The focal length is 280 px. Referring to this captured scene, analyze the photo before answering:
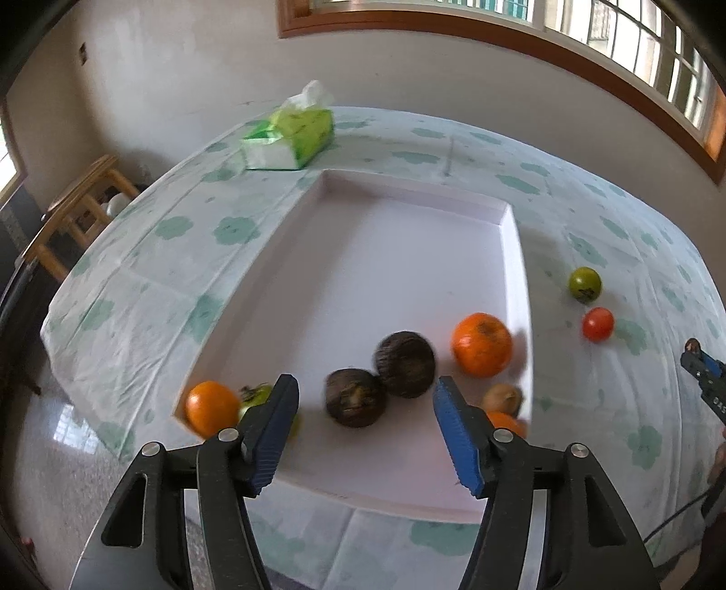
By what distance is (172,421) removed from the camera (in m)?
0.157

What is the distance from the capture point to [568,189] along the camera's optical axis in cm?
34.9

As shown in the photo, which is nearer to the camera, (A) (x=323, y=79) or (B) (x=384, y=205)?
(B) (x=384, y=205)

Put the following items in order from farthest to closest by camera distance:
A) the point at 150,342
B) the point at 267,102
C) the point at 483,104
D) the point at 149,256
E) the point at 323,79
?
1. the point at 267,102
2. the point at 323,79
3. the point at 483,104
4. the point at 149,256
5. the point at 150,342

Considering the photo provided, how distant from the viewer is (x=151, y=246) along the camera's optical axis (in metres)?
0.265

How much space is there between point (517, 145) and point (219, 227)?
562 mm

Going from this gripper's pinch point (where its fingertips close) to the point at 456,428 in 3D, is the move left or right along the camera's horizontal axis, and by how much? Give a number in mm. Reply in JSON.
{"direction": "right", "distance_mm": 31}

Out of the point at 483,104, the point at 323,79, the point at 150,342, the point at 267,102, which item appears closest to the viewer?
the point at 150,342

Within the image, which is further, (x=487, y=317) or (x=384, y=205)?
(x=384, y=205)

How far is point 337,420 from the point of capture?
150 millimetres

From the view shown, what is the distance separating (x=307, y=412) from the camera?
0.544ft

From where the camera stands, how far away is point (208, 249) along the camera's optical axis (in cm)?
25.6

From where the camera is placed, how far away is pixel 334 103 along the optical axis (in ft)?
2.335

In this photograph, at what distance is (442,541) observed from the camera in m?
0.119

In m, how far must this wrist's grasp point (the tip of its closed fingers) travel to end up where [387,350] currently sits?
0.030

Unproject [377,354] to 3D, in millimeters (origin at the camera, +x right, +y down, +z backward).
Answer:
(7, 27, -159)

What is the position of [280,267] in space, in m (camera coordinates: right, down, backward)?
(-0.074, -0.035, -0.234)

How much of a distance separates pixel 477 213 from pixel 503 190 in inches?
3.97

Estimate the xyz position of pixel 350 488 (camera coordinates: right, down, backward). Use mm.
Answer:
(-8, 107, -140)

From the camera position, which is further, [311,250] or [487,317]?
[311,250]

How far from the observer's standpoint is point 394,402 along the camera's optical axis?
0.556 feet

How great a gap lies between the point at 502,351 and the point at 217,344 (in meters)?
0.190

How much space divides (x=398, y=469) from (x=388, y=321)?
4.09 inches

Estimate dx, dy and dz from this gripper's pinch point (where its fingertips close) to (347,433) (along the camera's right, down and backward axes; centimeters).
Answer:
(-1.0, 4.2, -2.9)

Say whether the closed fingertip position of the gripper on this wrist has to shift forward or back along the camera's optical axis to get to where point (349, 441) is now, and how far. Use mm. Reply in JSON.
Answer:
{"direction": "forward", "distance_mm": 25}

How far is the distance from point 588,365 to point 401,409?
0.171 m

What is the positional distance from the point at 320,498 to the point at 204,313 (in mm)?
172
